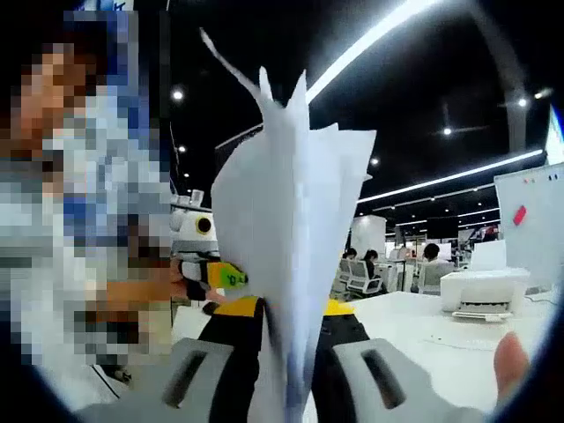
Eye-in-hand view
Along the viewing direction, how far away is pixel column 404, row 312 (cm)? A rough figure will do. 48 cm
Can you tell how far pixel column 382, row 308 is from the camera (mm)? 575 mm
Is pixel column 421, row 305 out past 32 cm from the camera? Yes
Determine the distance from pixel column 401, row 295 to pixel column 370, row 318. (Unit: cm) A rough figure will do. 32 cm
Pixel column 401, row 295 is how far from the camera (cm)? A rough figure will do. 68 cm
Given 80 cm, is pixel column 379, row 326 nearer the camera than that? Yes
